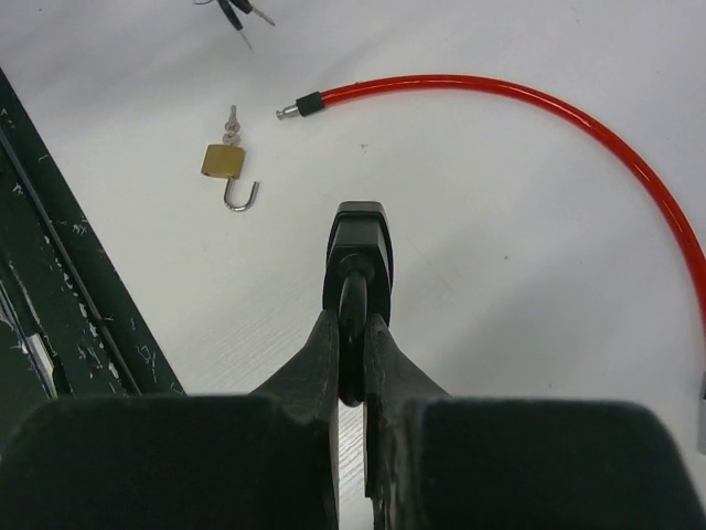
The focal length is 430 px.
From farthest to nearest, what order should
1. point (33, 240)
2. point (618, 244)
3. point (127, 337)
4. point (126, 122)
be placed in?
point (126, 122) > point (33, 240) > point (127, 337) > point (618, 244)

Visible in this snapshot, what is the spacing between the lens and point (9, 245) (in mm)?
438

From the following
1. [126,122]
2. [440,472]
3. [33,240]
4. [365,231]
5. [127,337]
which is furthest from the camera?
[126,122]

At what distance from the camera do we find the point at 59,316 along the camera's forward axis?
410 millimetres

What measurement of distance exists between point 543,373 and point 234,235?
29.8 centimetres

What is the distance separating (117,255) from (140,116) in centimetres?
16.0

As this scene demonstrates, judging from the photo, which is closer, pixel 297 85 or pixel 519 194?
pixel 519 194

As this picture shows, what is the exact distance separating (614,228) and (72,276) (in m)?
0.511

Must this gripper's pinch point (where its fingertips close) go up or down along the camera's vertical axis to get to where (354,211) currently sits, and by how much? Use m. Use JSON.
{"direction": "up", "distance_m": 0.043}

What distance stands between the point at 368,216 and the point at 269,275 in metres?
0.235

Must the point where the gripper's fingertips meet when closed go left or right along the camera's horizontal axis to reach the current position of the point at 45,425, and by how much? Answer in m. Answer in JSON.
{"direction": "left", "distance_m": 0.024}

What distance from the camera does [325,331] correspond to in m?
0.122

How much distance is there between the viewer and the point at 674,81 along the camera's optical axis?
40.3cm

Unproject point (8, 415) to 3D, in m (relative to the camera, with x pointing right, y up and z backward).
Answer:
(-0.314, -0.131, -0.384)

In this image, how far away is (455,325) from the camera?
14.34 inches

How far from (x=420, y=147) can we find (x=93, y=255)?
13.50 inches

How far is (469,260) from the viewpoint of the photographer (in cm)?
37.8

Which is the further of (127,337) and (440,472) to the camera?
(127,337)

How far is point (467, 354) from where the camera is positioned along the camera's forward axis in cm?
35.6

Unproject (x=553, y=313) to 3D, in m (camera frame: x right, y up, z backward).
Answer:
(0.163, -0.036, -0.357)

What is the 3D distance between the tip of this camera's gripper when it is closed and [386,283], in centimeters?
2.1

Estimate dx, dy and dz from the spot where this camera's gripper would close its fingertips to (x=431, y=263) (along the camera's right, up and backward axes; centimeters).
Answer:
(6.7, 2.4, -23.2)

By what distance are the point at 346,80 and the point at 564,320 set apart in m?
0.314

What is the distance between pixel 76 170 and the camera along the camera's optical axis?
45.7 cm

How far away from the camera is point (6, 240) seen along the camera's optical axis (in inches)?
17.34

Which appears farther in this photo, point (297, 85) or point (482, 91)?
point (297, 85)

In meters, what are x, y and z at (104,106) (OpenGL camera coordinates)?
(-0.283, 0.183, -0.478)
